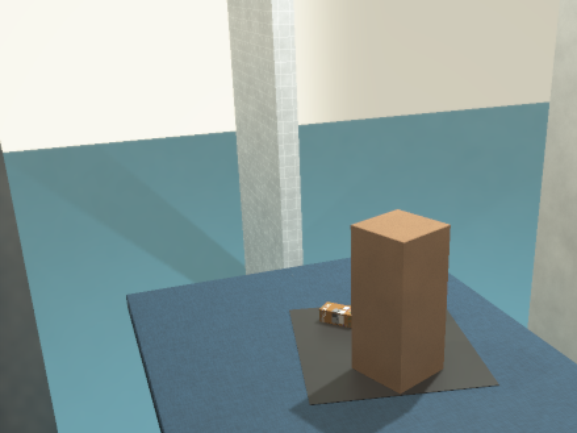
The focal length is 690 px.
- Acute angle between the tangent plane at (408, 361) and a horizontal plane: 90°
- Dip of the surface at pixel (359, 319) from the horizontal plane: 90°
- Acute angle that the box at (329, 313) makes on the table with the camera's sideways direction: 29°
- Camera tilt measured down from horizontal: 19°
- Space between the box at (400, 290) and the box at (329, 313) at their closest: 8.1 cm
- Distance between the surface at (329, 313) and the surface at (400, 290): 25.3 cm
